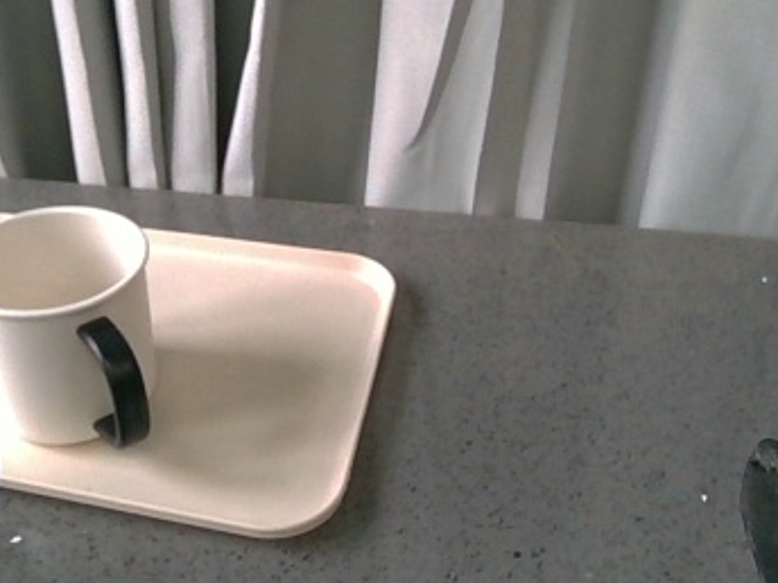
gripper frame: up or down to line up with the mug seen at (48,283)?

down

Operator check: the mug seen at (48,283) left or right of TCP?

left

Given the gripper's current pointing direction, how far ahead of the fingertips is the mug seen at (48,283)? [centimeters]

31.7

